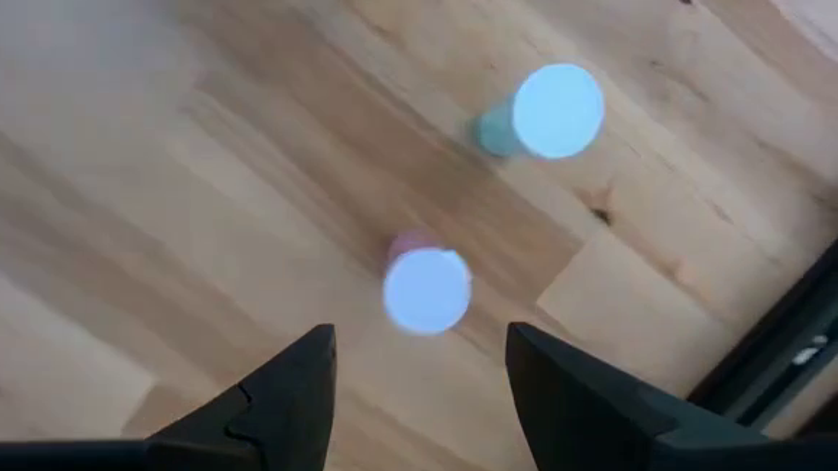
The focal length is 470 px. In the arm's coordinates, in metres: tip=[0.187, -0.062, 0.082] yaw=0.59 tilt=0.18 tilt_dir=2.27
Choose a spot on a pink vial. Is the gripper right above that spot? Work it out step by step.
Pink vial: at (427, 287)
Going straight down, the gripper lands at: (423, 305)
Offset right in the image ≈ 0.001 m
Offset up in the image ≈ 0.005 m
Image right, in the arm's axes = (cos(yaw), sin(yaw)) = (cos(0.59), sin(0.59)) = (0.831, 0.556)
Image up, in the arm's axes = (-sin(yaw), cos(yaw)) = (-0.556, 0.831)
Move = offset right · image right + offset up · image up = 0.001 · (0.831, 0.556) + 0.005 · (-0.556, 0.831) = (-0.002, 0.005) m
New position = tip + move = (0.187, -0.062) + (-0.002, 0.005) = (0.185, -0.057) m
Distance to move = √((-0.002)² + 0.005²) = 0.005 m
Lined up (within 0.02 m)? 0.005 < 0.02, so yes
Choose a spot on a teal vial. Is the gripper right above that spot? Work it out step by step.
Teal vial: at (546, 112)
Going straight down, the gripper lands at: (423, 305)
Offset right in the image ≈ 0.035 m
Offset up in the image ≈ 0.056 m
Image right, in the arm's axes = (cos(yaw), sin(yaw)) = (cos(0.59), sin(0.59)) = (0.831, 0.556)
Image up, in the arm's axes = (-sin(yaw), cos(yaw)) = (-0.556, 0.831)
Move = offset right · image right + offset up · image up = 0.035 · (0.831, 0.556) + 0.056 · (-0.556, 0.831) = (-0.002, 0.066) m
New position = tip + move = (0.187, -0.062) + (-0.002, 0.066) = (0.185, 0.004) m
Distance to move = √((-0.002)² + 0.066²) = 0.066 m
Lined up (within 0.02 m)? 0.066 ≥ 0.02, so no
